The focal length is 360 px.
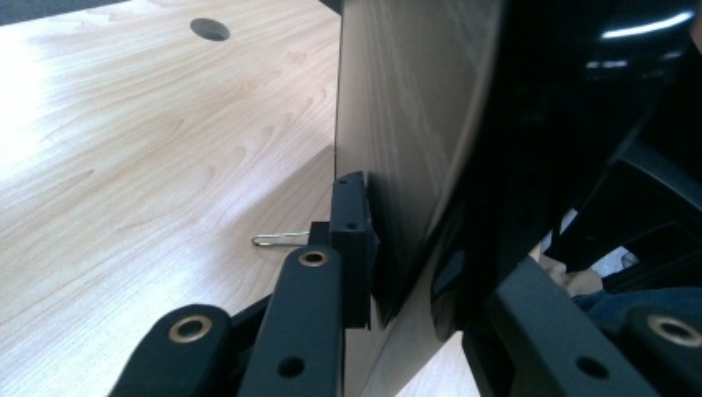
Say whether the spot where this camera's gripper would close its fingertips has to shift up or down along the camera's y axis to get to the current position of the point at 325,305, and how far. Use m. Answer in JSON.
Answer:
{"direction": "down", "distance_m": 0.017}

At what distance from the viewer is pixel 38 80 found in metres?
0.325

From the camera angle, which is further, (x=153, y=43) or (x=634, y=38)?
(x=153, y=43)

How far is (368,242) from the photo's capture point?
0.281 ft

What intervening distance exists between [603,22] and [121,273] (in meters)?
0.301

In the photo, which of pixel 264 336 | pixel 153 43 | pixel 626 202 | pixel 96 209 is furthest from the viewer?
pixel 626 202

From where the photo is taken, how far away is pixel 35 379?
0.681 feet

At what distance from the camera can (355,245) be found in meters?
0.084

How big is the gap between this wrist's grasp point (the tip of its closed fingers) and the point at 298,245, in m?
0.225

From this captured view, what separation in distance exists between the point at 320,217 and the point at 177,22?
1.053 ft

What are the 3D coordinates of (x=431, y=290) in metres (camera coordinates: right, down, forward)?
(0.015, 0.017, 0.065)

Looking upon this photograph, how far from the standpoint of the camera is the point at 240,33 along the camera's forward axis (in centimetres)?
48.6

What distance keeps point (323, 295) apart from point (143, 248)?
0.848ft

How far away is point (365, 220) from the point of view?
89 mm

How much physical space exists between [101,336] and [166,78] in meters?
0.271

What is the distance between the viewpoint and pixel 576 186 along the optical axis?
0.153 feet

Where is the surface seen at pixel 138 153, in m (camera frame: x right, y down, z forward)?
(-0.190, -0.041, 0.320)

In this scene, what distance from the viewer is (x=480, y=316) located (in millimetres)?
71

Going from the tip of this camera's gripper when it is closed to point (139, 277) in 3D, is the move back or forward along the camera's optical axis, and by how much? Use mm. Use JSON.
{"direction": "forward", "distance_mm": 149}

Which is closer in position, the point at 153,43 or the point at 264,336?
the point at 264,336

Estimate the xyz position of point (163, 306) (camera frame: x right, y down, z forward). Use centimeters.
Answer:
(-13.4, 7.7, 25.5)

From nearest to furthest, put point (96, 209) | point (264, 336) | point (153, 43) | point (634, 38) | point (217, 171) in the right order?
1. point (634, 38)
2. point (264, 336)
3. point (96, 209)
4. point (217, 171)
5. point (153, 43)

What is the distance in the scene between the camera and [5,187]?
26.1 centimetres

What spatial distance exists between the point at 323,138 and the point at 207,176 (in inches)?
5.75

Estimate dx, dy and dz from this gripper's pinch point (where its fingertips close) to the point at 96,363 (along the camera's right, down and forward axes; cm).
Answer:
(-16.8, 10.1, 11.1)

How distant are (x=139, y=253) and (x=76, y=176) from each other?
0.087 metres

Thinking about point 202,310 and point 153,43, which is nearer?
point 202,310
